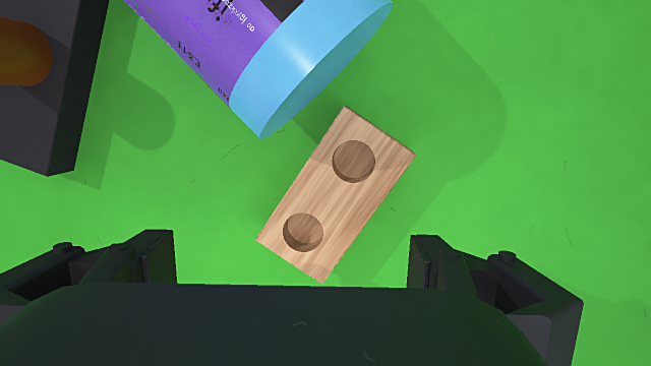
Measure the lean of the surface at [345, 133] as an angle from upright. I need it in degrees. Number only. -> 90
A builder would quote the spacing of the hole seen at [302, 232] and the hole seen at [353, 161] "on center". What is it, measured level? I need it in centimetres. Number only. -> 3.8
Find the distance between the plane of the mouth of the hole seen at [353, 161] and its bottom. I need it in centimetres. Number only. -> 1.1
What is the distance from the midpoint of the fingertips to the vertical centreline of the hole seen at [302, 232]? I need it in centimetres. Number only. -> 0.4
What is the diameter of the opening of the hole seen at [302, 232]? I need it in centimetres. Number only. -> 1.8
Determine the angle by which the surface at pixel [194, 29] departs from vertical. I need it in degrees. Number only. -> 56
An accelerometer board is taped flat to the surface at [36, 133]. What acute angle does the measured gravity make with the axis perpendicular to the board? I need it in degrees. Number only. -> 0
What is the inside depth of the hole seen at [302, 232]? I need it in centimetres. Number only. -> 1.1
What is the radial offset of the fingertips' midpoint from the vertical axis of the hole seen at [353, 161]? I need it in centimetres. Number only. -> 3.4
